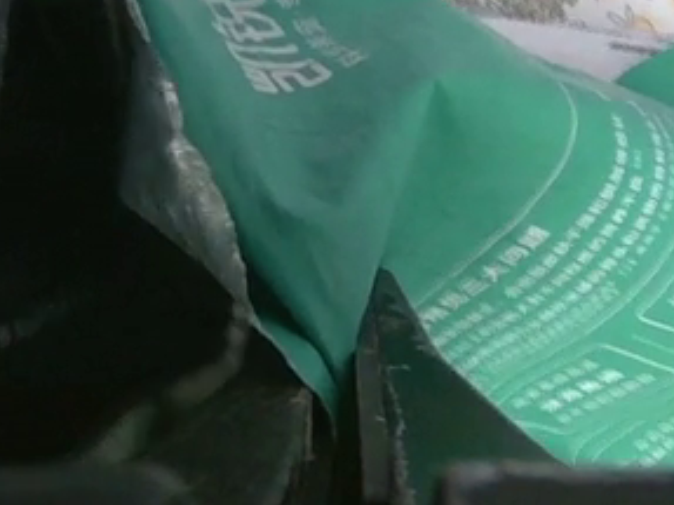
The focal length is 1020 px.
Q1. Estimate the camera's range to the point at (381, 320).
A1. approximately 12.3 centimetres

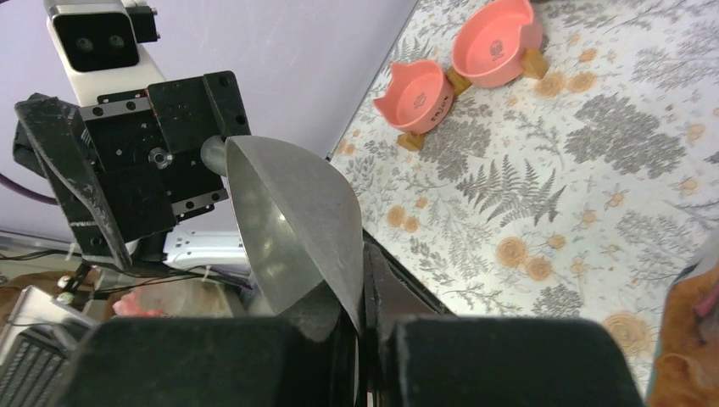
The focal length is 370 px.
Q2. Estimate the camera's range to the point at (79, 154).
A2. approximately 21.3 centimetres

